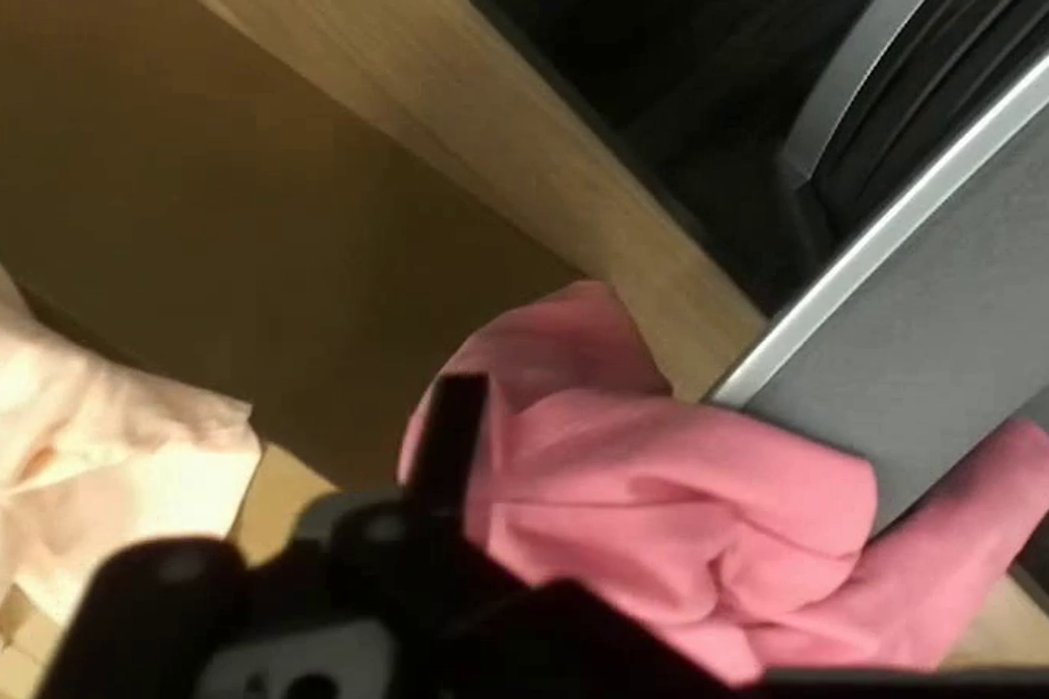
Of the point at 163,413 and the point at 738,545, the point at 163,413 is lower.
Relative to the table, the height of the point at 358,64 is 0.0 centimeters.
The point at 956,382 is 33.1 centimeters above the table.
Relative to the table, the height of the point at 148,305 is 23.8 centimeters.
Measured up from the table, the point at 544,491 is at 37.9 centimeters.
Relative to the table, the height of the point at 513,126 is 0.0 centimeters.
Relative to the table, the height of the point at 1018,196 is 34.2 centimeters.
